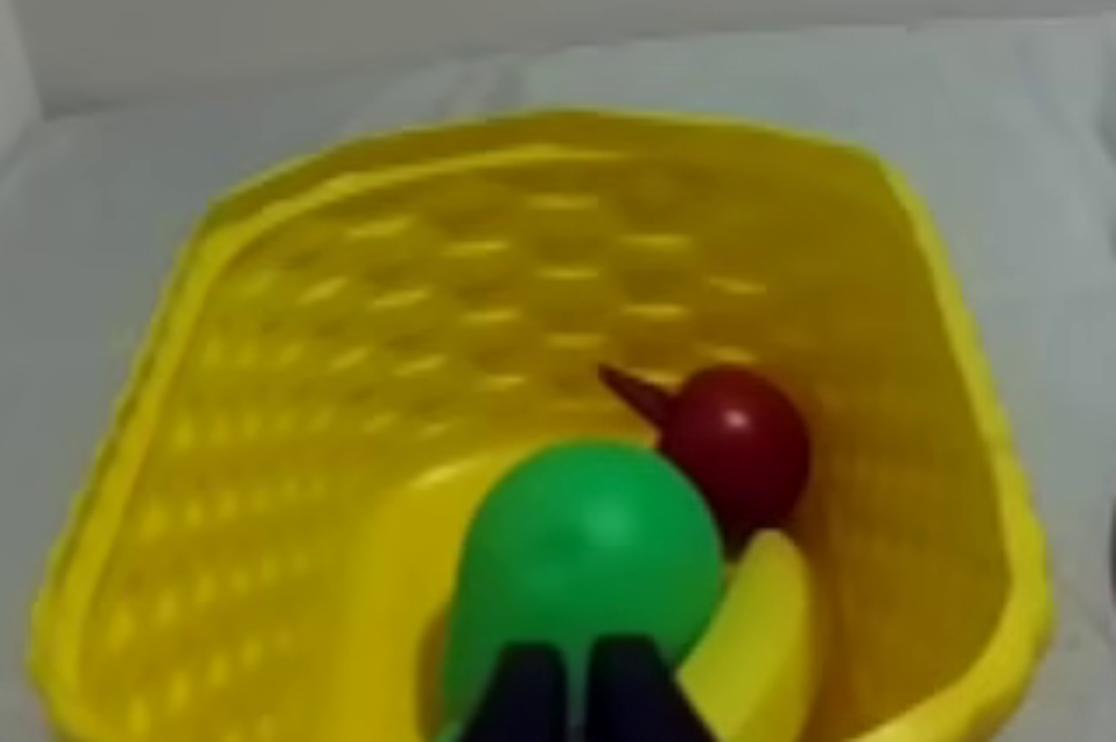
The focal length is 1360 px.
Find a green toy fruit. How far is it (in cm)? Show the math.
Pixel: (596, 544)
Opposite edges: (458, 578), (717, 586)
Span in the image = sqrt((717 - 458)**2 + (586 - 578)**2) = 259 px
True span ~ 6.5 cm
Depth = focal length * true span / span in the image = 1360 * 6.5 / 259 = 34.1 cm
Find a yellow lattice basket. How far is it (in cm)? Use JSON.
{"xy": [414, 278], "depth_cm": 40.6}
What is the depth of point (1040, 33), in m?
0.65
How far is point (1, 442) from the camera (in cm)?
50.0
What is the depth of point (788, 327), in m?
0.39
